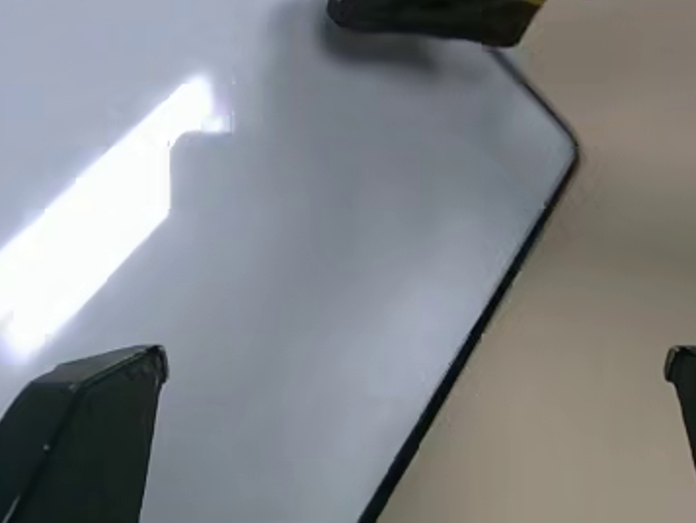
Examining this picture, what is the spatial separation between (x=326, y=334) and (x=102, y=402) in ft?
0.400

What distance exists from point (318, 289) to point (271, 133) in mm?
44

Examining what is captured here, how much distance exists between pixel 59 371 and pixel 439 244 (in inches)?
6.16

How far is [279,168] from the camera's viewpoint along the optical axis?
0.678 ft

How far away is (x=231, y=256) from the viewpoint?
191 mm

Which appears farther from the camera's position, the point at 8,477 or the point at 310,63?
the point at 310,63

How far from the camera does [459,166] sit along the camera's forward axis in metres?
0.242

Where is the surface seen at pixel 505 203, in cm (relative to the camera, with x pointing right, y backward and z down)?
(5.1, -25.0, -1.8)

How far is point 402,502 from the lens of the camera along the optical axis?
7.55 inches

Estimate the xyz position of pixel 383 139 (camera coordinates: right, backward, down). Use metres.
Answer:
(0.010, -0.228, -0.035)

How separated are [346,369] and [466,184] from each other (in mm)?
77

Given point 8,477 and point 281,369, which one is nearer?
point 8,477

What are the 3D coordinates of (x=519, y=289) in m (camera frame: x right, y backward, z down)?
(0.054, -0.240, 0.009)

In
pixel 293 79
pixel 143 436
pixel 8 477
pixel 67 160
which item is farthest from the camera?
pixel 293 79

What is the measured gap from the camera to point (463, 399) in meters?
0.214

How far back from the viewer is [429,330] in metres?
0.218

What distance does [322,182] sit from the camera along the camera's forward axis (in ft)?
0.698

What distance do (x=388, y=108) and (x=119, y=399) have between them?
164 millimetres

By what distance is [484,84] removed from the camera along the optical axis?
0.258 meters

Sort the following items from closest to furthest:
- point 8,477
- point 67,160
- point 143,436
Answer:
point 8,477
point 143,436
point 67,160

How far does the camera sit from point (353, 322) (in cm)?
20.5

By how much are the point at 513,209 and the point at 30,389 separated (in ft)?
0.648

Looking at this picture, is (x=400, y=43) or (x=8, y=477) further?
(x=400, y=43)
